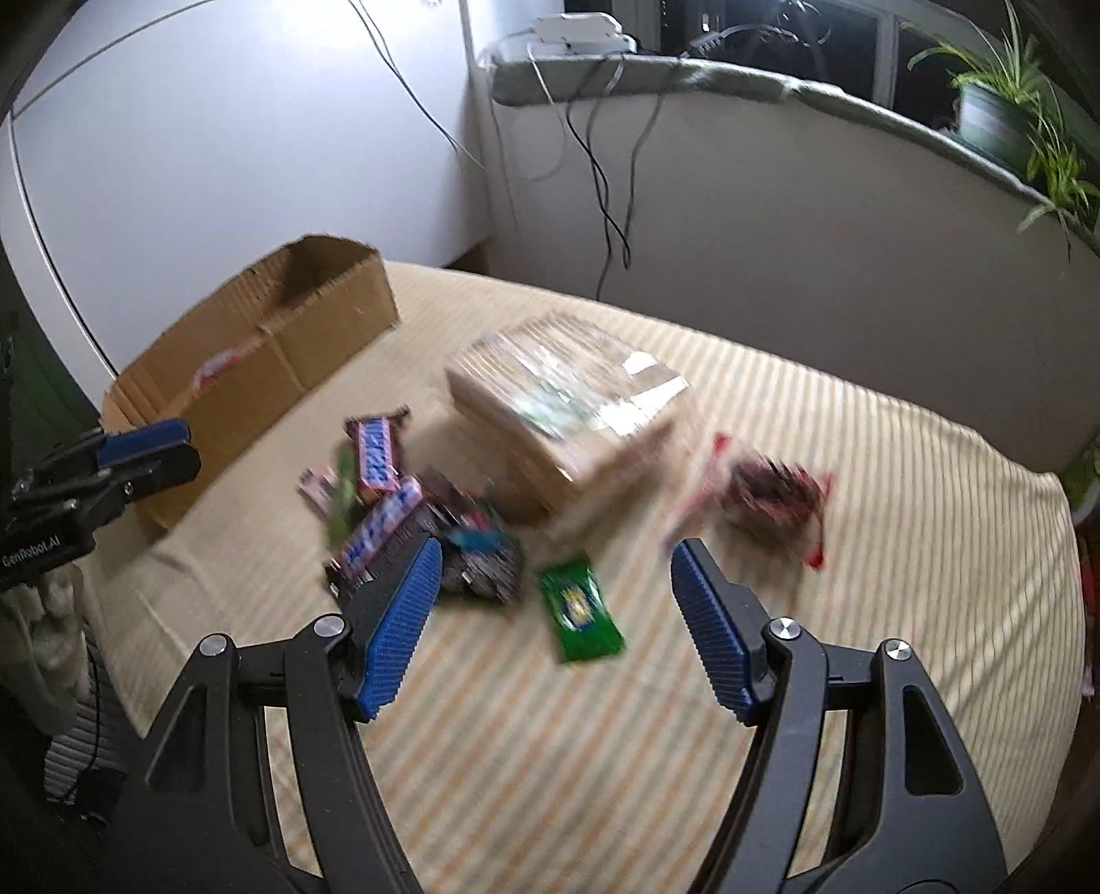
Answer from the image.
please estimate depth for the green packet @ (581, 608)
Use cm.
17.0 centimeters

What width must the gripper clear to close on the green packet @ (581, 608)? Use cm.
2.3 centimeters

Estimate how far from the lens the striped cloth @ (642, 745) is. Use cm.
13.2 centimeters

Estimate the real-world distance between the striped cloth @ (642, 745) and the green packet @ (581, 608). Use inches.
2.6 inches

